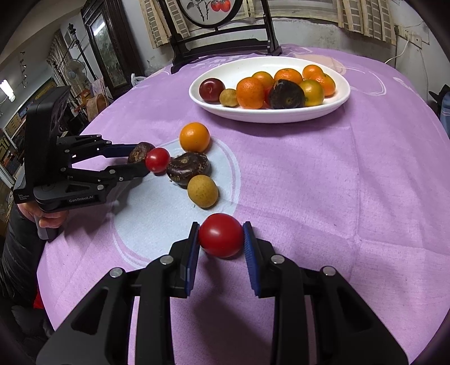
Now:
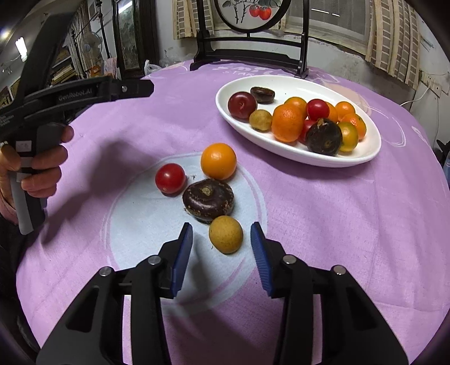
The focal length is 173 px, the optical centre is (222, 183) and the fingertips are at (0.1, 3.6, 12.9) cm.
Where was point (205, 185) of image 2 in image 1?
[183, 157]
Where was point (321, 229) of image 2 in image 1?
[293, 174]
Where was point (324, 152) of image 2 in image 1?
[286, 109]
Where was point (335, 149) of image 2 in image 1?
[298, 105]
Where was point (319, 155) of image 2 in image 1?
[280, 110]
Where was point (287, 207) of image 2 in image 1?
[257, 161]
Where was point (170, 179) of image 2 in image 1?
[157, 160]
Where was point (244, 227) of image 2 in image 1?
[220, 184]
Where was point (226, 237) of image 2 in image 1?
[199, 189]
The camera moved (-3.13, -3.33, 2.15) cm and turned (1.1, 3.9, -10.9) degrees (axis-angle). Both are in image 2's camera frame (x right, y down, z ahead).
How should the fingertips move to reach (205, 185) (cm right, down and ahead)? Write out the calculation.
Same point in image 1: (183, 157)
Lens distortion: small
Corrected for the turn = (183, 157) rotated by (-1.1, -3.9, 10.9) degrees = (176, 152)
Shift in y = 152 - 185 = -33 px
Pixels from centre = 152 - 183 = -31 px
Depth = (focal length · move down - pixels from centre · move ahead) / shift = (173 · (-3.33) - (-31) · 2.15) / (-33) = (-576.09 - (-66.65)) / (-33) = -509.44 / (-33) = 15.4 cm
Right of the camera = (x - centre x) · depth / focal length = (205 - 222) · 15.4 / 173 = -1.5 cm
Down from the camera = (y - centre y) · depth / focal length = (185 - 183) · 15.4 / 173 = 0.2 cm
Offset = (right, down, depth) - fingertips = (-1.5, 0.2, 15.4) - (0.1, 3.6, 12.9) = (-1.6, -3.4, 2.5) cm
Between the fingers? no
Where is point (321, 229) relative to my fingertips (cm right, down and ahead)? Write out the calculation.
Same point in image 1: (293, 174)
Lens distortion: too large to triangulate
Estimated depth ≈ 12.8 cm
Right of the camera ≈ 8.4 cm
Down from the camera ≈ 4.0 cm
Offset = (right, down, depth) - fingertips = (8.4, 4.0, 12.8) - (0.1, 3.6, 12.9) = (8.3, 0.4, -0.1) cm
Between the fingers? no
